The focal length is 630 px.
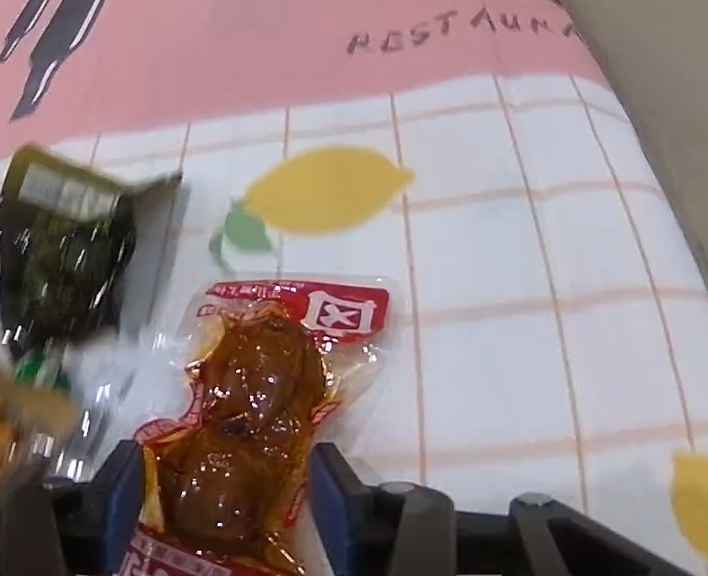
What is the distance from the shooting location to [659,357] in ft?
0.62

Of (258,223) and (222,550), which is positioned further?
(258,223)

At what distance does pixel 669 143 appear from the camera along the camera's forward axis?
0.26m

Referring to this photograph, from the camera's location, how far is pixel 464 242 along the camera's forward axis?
0.23m

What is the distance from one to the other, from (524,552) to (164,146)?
0.25 meters

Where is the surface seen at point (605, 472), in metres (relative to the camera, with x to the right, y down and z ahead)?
(0.077, 0.053, 0.172)

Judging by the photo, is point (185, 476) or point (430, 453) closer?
point (185, 476)

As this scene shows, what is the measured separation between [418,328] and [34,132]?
0.783 ft

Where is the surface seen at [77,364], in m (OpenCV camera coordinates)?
(-0.101, 0.028, 0.216)

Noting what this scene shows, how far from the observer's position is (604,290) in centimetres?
20.6

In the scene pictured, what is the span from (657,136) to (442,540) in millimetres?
238

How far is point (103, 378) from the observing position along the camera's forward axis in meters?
0.21

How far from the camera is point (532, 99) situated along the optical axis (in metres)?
0.26

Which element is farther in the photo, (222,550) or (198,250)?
(198,250)

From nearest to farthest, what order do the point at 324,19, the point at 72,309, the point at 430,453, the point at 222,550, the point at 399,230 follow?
1. the point at 222,550
2. the point at 430,453
3. the point at 72,309
4. the point at 399,230
5. the point at 324,19

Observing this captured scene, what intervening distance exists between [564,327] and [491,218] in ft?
0.17

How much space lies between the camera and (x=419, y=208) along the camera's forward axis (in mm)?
238

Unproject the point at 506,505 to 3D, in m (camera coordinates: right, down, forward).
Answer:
(0.046, 0.061, 0.172)

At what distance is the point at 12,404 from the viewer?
0.16m

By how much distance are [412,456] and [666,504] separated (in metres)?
0.08

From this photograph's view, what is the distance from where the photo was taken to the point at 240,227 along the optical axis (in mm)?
245

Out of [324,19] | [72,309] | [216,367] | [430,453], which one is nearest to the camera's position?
[216,367]

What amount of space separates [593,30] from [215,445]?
0.942 feet
